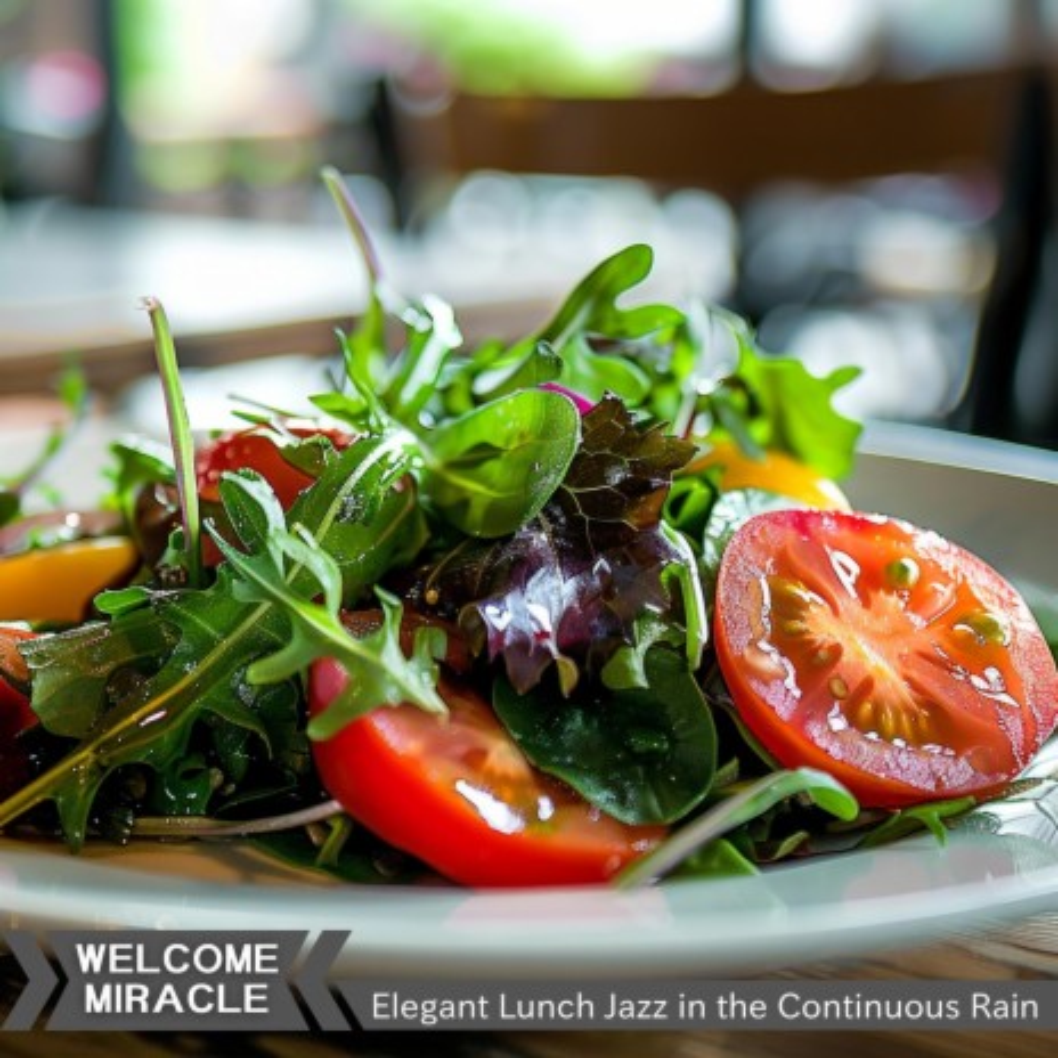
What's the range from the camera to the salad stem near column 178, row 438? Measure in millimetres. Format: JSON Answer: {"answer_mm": 426}
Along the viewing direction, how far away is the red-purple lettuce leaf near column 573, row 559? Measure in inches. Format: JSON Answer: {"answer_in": 17}
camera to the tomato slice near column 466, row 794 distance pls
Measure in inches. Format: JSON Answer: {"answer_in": 15}
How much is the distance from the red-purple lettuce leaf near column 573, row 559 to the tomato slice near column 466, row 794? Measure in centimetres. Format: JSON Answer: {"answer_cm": 6}
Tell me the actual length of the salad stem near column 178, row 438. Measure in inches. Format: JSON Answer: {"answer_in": 2}
